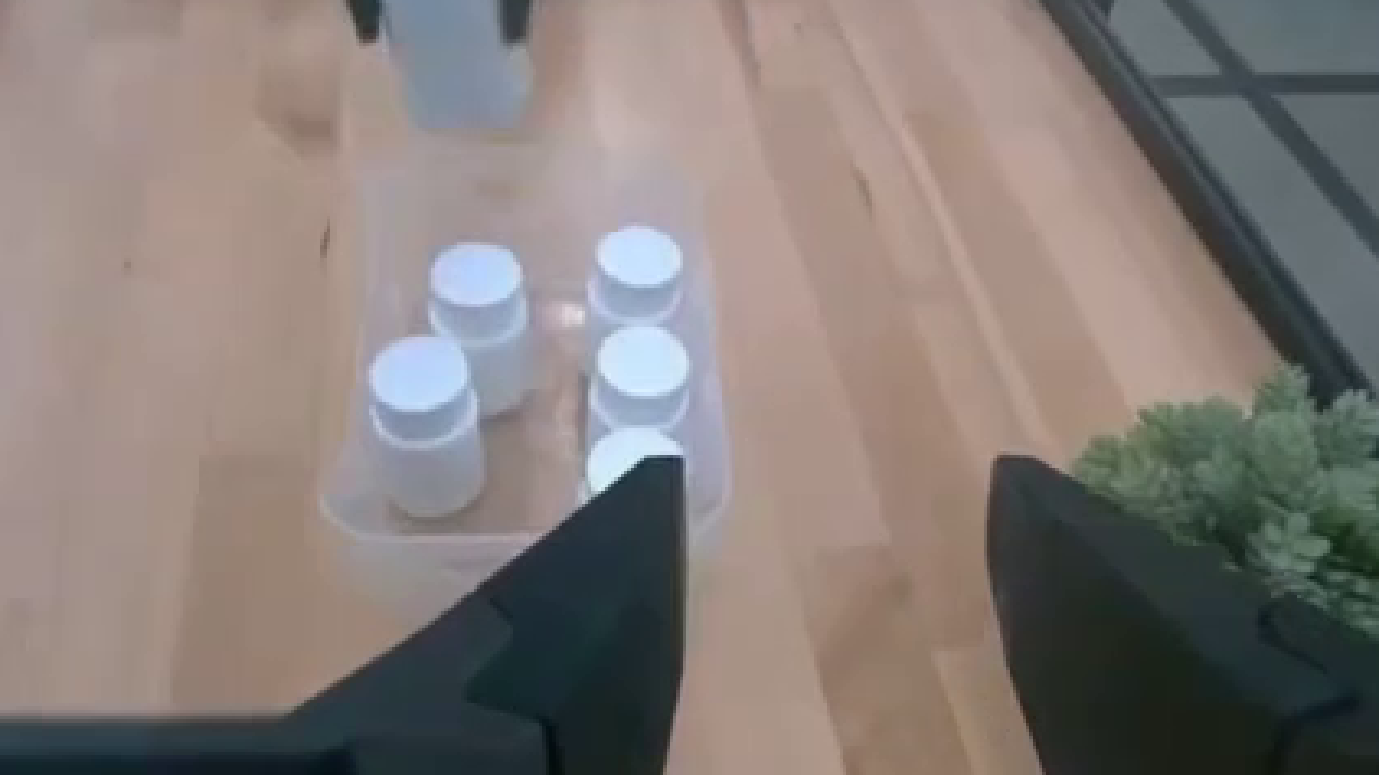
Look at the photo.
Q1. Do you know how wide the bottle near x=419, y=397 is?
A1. about 3.8 cm

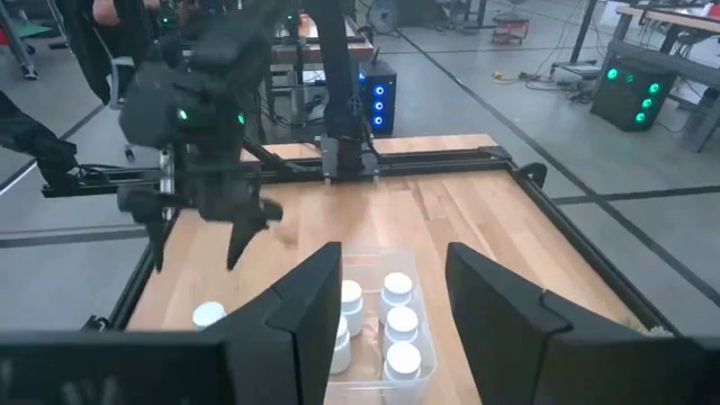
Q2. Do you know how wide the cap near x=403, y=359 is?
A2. about 3.6 cm

